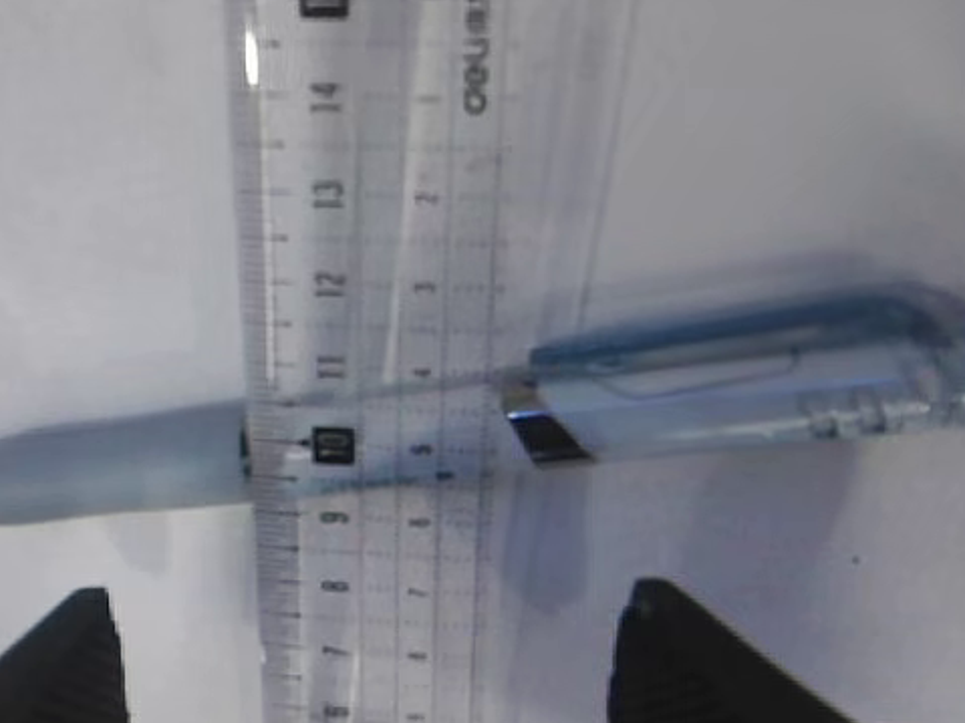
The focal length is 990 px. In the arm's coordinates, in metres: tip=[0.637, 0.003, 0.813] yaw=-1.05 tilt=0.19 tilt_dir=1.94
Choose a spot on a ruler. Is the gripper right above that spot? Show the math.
Ruler: at (369, 361)
Where the gripper would land: (373, 569)
Offset right in the image ≈ -0.001 m
Offset up in the image ≈ 0.029 m
Image right, in the arm's axes = (cos(yaw), sin(yaw)) = (cos(-1.05), sin(-1.05)) = (0.498, -0.867)
Image up, in the arm's axes = (-sin(yaw), cos(yaw)) = (0.867, 0.498)
Move = offset right × image right + offset up × image up = -0.001 × (0.498, -0.867) + 0.029 × (0.867, 0.498) = (0.025, 0.015) m
Target = tip + move = (0.637, 0.003) + (0.025, 0.015) = (0.662, 0.018) m
Distance to move = √(0.025² + 0.015²) = 0.029 m
Lined up (within 0.02 m)? 0.029 ≥ 0.02, so no
